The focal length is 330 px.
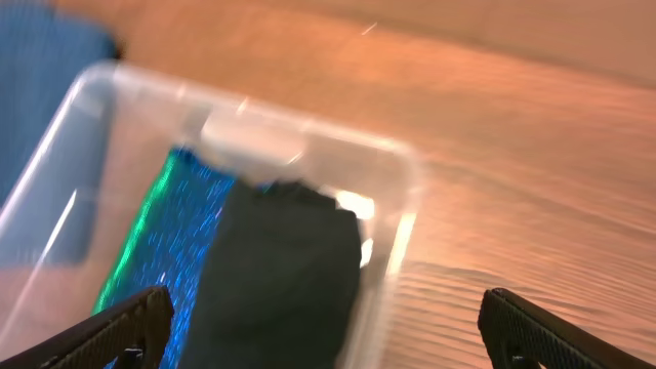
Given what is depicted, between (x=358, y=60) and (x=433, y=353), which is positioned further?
(x=358, y=60)

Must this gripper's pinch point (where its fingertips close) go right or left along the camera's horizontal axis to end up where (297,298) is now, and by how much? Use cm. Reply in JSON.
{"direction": "left", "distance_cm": 2.1}

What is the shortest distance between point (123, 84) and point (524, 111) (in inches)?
15.61

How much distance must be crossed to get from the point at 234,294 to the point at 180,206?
0.410 feet

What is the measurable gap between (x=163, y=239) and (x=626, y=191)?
0.471 meters

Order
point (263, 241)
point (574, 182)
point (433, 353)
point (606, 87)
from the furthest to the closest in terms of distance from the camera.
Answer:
1. point (606, 87)
2. point (574, 182)
3. point (433, 353)
4. point (263, 241)

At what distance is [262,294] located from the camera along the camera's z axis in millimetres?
257

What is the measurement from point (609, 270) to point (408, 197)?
0.837 ft

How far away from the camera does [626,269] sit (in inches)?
12.52

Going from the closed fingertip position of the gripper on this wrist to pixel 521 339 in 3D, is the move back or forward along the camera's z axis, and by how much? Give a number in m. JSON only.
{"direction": "back", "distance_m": 0.019}

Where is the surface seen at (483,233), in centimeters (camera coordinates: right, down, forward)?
(16.1, 5.1, 33.6)

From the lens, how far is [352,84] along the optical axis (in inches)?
15.46

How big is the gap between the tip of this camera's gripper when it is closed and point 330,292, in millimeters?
174

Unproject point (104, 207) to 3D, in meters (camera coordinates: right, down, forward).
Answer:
(-0.250, 0.028, 0.373)

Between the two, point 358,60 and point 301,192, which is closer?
point 301,192

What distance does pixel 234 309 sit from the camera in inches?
10.10

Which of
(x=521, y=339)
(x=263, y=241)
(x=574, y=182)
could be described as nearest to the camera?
(x=521, y=339)

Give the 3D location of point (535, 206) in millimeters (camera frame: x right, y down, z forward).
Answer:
(217, 24, 340)

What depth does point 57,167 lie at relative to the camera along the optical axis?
0.253 metres

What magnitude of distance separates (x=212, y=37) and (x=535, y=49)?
39.3 cm

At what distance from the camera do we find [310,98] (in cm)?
39.1

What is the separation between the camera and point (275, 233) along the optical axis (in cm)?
26.2

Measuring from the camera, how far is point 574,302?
313 mm

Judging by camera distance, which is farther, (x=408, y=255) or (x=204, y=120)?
(x=408, y=255)

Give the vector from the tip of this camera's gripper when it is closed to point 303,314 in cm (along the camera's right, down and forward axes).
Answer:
(-1.6, 6.7, 16.4)

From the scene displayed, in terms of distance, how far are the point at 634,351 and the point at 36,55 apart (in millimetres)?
666

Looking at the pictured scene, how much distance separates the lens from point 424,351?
1.021ft
